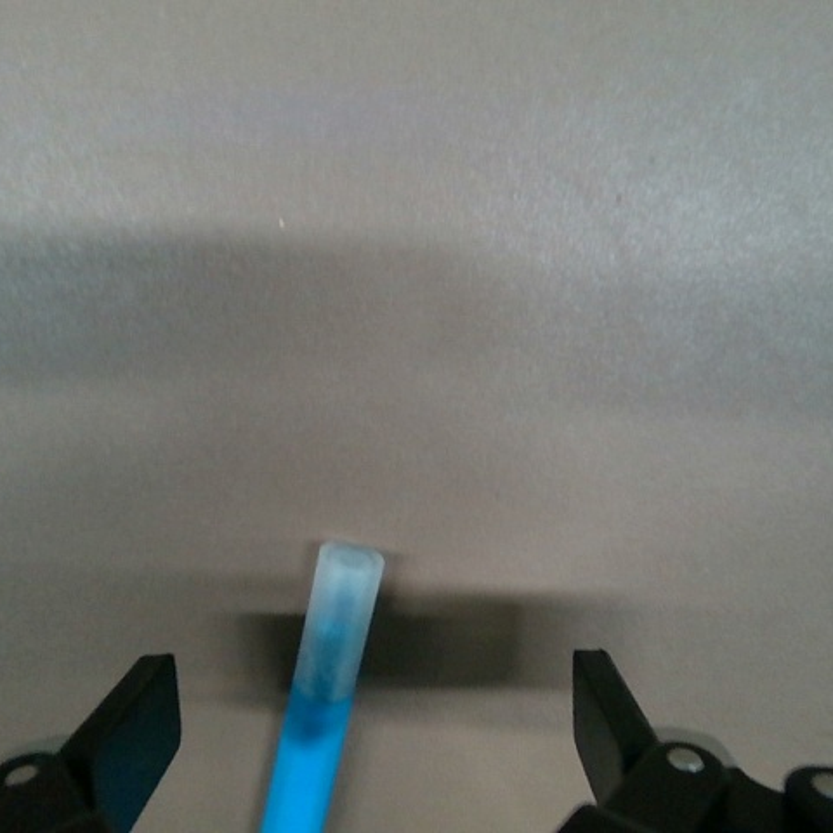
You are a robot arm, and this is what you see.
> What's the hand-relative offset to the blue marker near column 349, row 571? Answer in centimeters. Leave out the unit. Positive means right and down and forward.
[-0.6, -2.5, -0.4]
